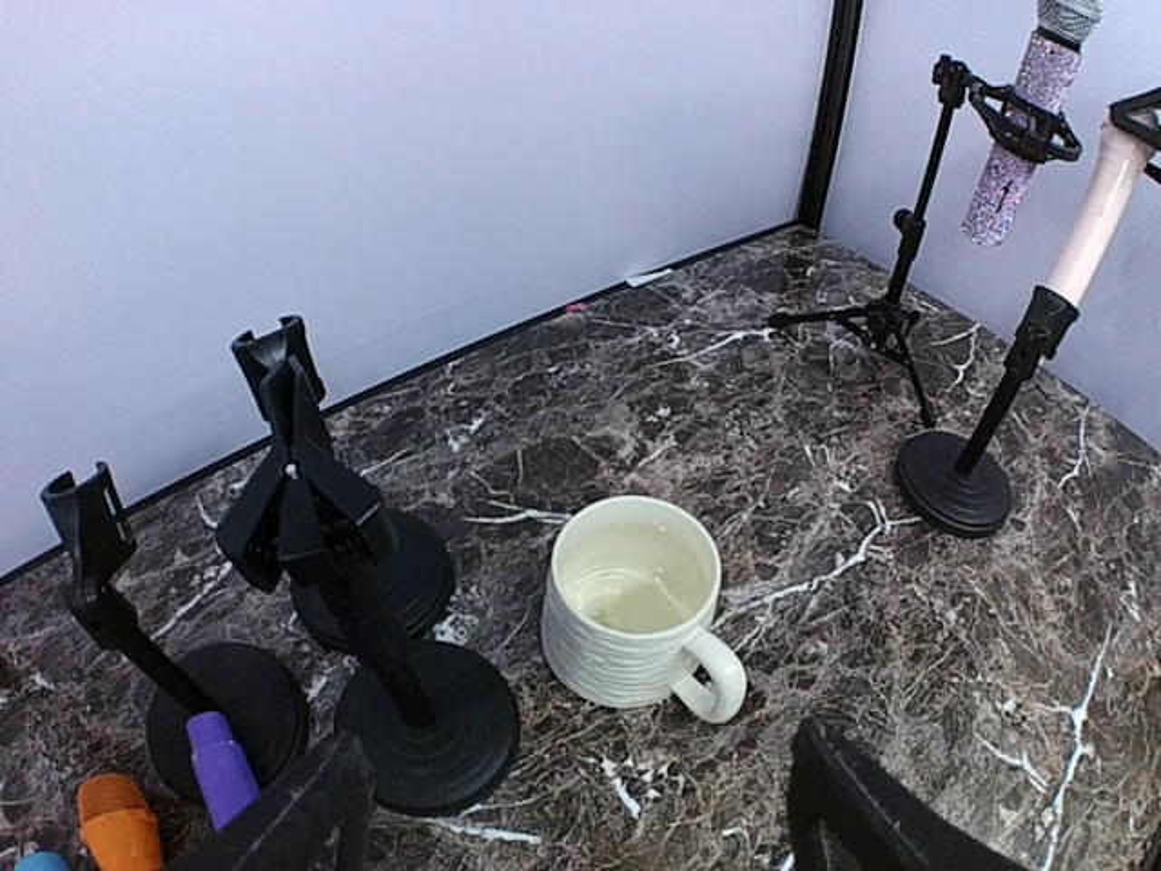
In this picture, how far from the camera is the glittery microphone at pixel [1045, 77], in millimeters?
293 millimeters
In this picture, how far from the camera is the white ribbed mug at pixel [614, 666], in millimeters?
305 millimeters
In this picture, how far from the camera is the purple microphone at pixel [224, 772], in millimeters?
259 millimeters
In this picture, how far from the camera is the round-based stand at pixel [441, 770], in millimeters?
298 millimeters
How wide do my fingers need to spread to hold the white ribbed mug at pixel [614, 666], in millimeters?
85 millimeters
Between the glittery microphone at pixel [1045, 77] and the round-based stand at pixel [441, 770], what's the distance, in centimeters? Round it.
59 centimeters
